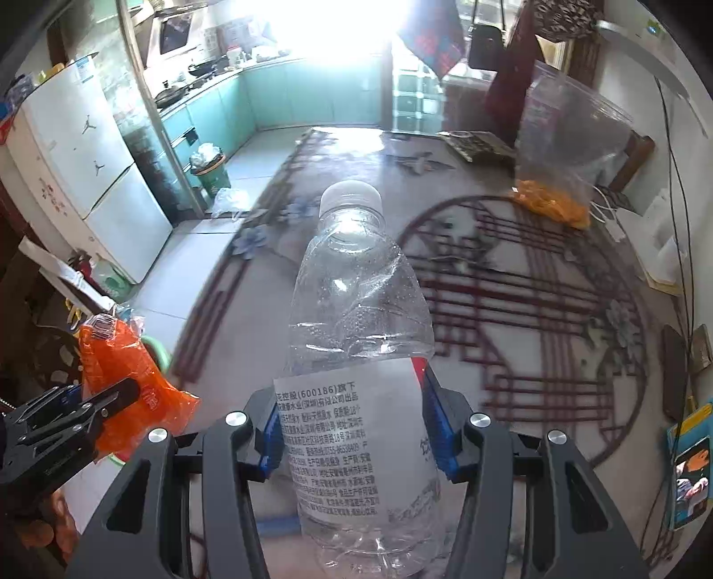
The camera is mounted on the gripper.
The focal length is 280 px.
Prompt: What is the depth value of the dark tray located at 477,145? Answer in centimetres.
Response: Looking through the camera, the dark tray located at 477,145 is about 44.7 centimetres away.

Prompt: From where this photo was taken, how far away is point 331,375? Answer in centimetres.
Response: The range from the camera to point 331,375 is 8.6 centimetres.

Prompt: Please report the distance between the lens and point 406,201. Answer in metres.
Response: Along the camera's viewing axis, point 406,201 is 0.398 metres out.

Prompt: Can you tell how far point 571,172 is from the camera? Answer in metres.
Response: In this image, the depth of point 571,172 is roughly 0.318 metres.

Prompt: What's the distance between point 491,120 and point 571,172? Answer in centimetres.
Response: Between point 491,120 and point 571,172, the distance is 67.4 centimetres.

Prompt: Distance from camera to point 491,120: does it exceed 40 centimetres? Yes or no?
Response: yes

